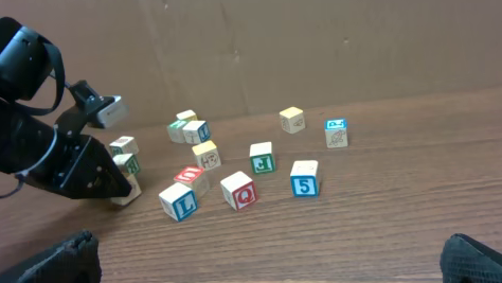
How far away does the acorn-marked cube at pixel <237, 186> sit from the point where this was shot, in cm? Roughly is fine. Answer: 40
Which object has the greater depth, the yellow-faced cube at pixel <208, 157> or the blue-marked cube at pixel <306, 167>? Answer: yellow-faced cube
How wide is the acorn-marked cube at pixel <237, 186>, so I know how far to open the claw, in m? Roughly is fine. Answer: 0.04
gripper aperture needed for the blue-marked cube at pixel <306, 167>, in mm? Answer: 32
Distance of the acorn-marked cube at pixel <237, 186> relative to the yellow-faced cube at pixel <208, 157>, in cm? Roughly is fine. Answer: 11
